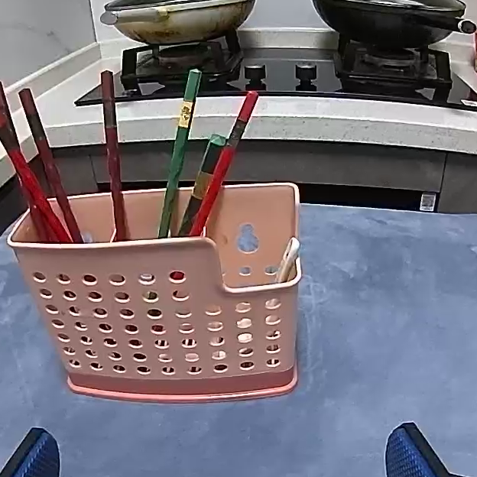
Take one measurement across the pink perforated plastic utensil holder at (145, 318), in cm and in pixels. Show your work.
Actual span ≈ 16.0 cm
Edges: (152, 189), (163, 401)
Span in the image = √((163 - 152)² + (401 - 189)²) = 212 px
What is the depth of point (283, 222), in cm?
31.8
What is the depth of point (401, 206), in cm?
74.3
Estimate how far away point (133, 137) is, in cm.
72.8
